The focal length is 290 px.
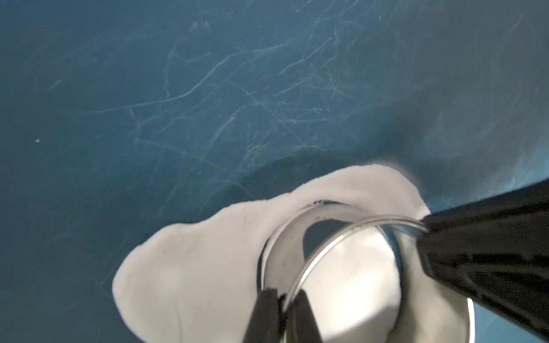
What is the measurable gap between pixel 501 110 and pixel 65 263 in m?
0.198

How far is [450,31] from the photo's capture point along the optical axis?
13.2 centimetres

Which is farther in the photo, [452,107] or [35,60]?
[452,107]

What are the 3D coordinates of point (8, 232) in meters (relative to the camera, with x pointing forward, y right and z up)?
(0.113, -0.097, -0.020)

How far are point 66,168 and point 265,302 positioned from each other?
9.0cm

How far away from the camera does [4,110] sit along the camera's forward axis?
11.2 cm

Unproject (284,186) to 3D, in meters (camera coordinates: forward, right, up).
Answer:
(0.124, 0.004, -0.005)

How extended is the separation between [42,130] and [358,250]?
13.1 centimetres

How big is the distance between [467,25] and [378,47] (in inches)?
1.92

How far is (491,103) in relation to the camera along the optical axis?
0.135m

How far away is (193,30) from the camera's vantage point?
119 mm

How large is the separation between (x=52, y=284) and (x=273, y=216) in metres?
0.085

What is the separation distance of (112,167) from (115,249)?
29 millimetres

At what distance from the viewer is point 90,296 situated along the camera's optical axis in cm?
11.7

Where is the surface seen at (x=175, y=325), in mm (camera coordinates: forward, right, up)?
(127, -39, -57)

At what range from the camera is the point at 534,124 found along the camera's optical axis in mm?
138

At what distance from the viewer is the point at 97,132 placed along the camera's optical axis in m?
0.116

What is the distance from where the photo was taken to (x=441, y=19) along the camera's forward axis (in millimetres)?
132

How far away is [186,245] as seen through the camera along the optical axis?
0.403 feet
